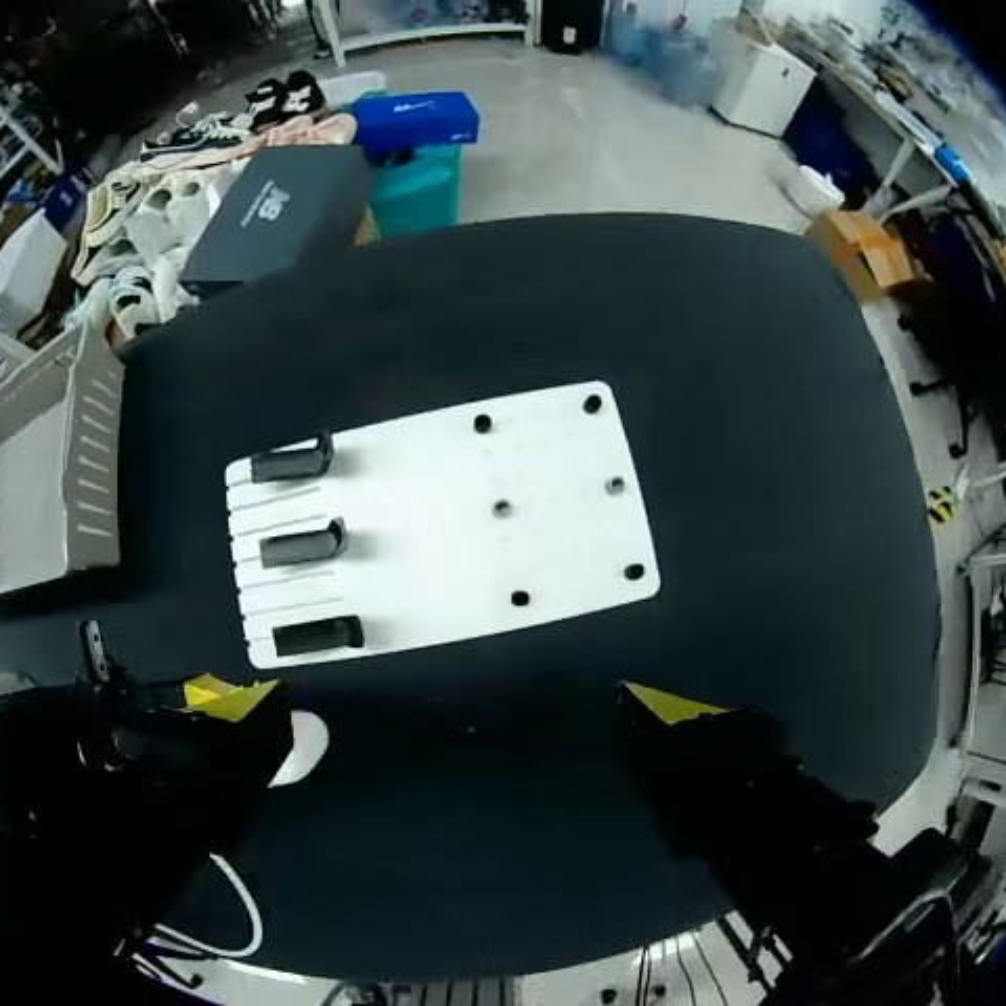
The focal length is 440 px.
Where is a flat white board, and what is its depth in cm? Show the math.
Pixel: (426, 569)
Opposite edges: (412, 416), (459, 639)
Apparent size = sqrt((459 - 412)**2 + (639 - 416)**2) = 228 px
Actual size ~ 15.8 cm
Distance = focal length * actual size / apparent size = 440 * 15.8 / 228 = 30.5 cm
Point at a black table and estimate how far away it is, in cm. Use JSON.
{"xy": [613, 315], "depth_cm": 31.6}
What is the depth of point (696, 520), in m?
0.292
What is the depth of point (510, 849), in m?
0.272
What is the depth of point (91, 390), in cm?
29.3
